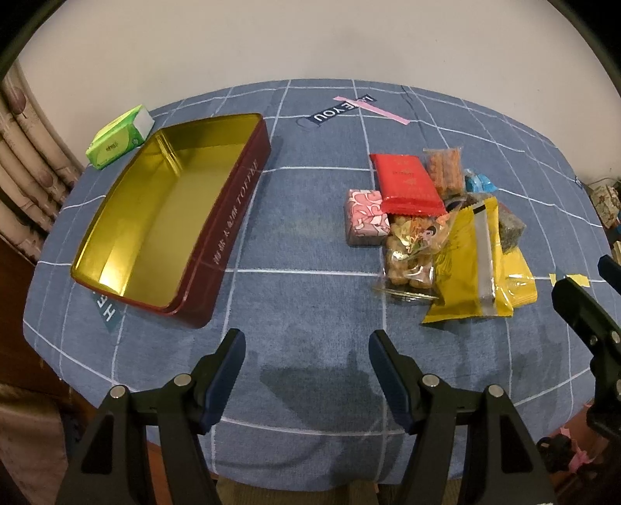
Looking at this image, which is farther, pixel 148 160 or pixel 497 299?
pixel 148 160

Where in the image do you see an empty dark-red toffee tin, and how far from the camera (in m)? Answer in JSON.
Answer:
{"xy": [232, 217], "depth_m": 0.201}

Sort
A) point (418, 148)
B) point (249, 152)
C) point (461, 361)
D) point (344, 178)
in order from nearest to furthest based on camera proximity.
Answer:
point (461, 361)
point (249, 152)
point (344, 178)
point (418, 148)

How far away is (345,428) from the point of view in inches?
5.50

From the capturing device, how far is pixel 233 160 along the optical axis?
0.27 meters

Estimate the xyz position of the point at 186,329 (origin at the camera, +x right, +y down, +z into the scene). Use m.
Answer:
(-0.102, 0.052, 0.180)

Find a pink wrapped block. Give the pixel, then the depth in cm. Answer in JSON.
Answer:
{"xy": [365, 217], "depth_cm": 18.7}

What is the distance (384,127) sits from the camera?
28.1 centimetres

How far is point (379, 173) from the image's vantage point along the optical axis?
8.54 inches

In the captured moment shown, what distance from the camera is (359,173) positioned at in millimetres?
242

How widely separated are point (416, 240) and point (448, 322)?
74 millimetres

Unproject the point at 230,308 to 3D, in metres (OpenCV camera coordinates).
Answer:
(-0.062, 0.033, 0.187)

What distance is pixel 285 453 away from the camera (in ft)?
0.44

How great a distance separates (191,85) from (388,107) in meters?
0.42

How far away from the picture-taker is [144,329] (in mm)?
182

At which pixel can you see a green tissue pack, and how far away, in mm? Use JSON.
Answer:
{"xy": [120, 140], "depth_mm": 297}

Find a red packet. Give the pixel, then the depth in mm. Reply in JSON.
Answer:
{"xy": [408, 182], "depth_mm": 203}

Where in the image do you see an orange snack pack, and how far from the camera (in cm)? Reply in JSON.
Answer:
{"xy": [444, 171], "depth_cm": 20.8}

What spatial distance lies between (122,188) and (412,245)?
332 mm

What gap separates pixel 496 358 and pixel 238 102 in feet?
1.69

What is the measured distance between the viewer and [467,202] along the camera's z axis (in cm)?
17.3

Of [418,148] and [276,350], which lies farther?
[418,148]
